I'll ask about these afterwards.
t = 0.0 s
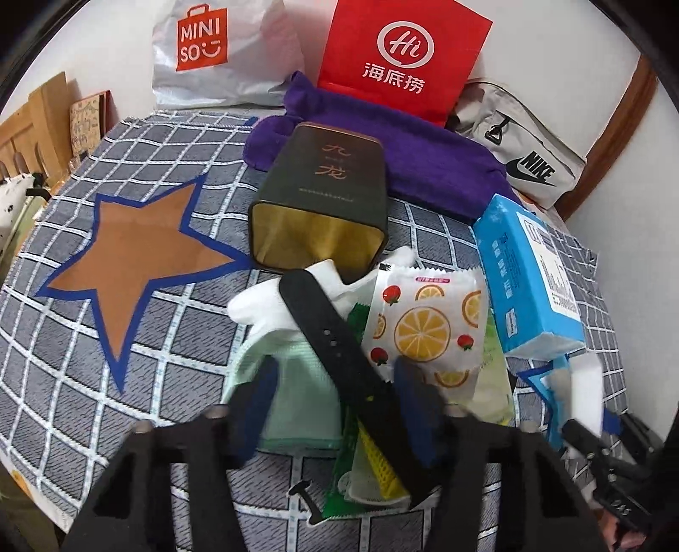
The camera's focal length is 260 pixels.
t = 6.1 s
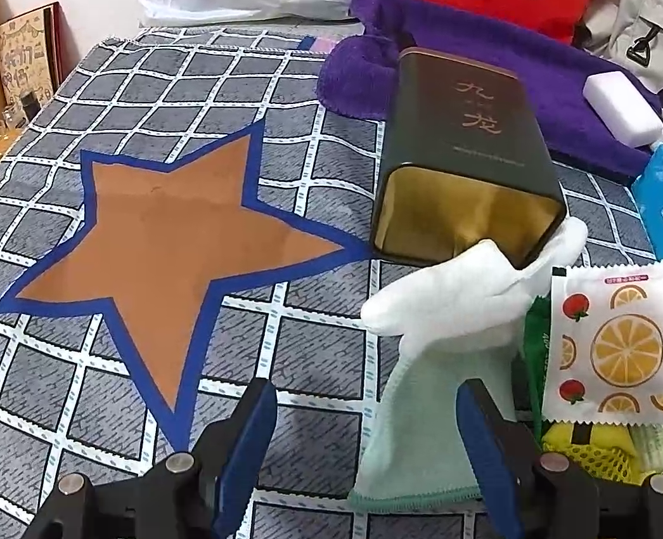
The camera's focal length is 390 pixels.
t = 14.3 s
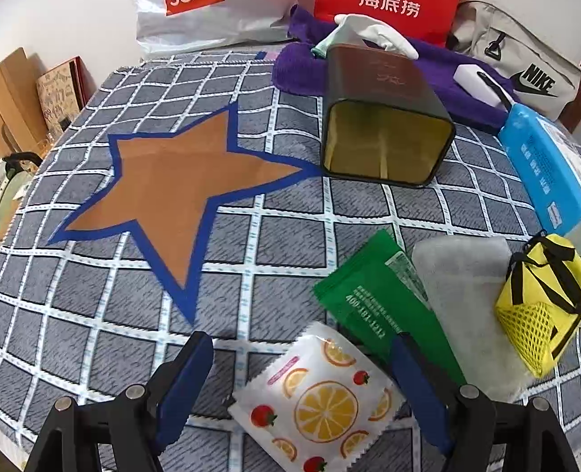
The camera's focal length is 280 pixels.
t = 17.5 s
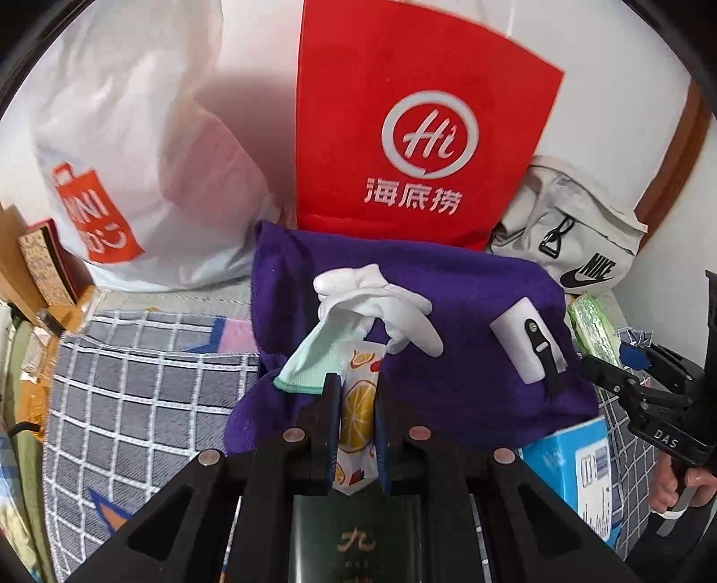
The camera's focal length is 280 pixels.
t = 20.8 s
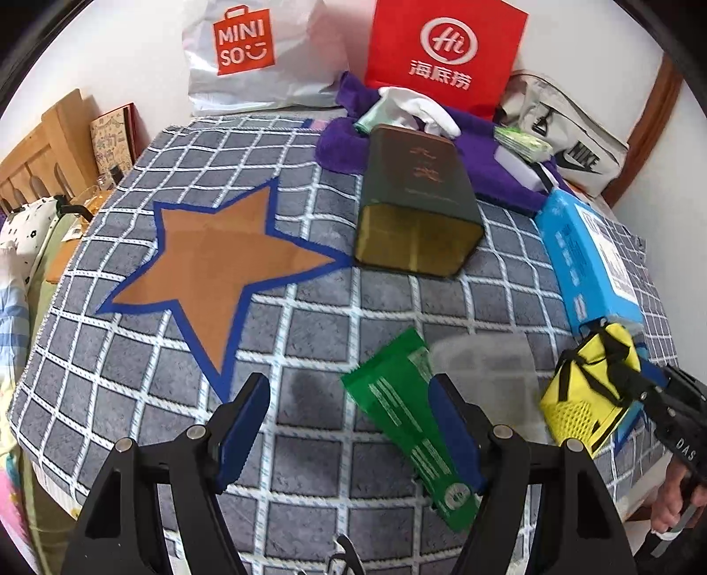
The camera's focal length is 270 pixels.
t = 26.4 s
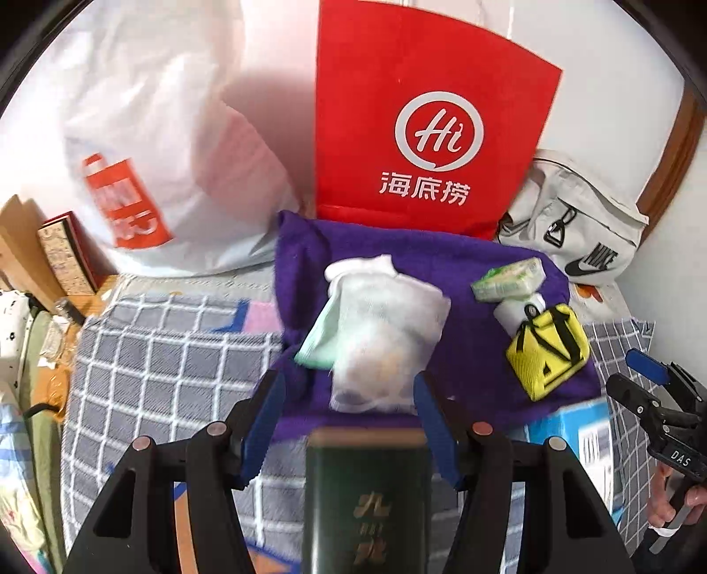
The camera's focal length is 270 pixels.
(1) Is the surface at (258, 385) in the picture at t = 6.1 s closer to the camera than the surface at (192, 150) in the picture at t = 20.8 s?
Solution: Yes.
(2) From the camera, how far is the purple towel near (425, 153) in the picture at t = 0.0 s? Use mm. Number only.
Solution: 334
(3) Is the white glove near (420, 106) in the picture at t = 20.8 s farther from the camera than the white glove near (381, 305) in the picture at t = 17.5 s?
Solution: Yes.
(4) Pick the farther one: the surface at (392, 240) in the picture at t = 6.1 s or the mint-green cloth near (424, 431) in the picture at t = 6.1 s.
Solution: surface at (392, 240) in the picture at t = 6.1 s
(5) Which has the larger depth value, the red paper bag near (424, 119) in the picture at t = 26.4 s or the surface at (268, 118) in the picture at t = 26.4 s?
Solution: surface at (268, 118) in the picture at t = 26.4 s
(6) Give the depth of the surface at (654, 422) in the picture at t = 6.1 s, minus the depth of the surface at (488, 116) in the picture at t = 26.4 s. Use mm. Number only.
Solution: -84
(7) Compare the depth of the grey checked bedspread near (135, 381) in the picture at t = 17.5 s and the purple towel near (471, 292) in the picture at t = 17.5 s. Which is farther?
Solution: purple towel
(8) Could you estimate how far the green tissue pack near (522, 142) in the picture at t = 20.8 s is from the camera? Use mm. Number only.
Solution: 256
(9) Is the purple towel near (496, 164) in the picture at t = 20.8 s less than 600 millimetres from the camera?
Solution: Yes.
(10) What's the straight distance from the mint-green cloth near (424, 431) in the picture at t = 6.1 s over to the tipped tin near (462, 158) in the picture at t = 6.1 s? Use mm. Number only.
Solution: 107
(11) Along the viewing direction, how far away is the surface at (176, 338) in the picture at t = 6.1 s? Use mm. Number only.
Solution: 157
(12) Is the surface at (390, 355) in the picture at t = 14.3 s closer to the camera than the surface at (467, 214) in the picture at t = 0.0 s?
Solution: Yes.
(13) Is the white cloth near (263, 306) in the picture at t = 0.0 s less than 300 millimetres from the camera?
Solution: Yes.
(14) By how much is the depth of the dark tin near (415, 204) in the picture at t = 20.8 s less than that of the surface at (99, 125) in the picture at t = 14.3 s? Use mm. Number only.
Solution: 81
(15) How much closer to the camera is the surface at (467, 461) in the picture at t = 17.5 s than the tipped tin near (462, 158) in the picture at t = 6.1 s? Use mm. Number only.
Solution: 76
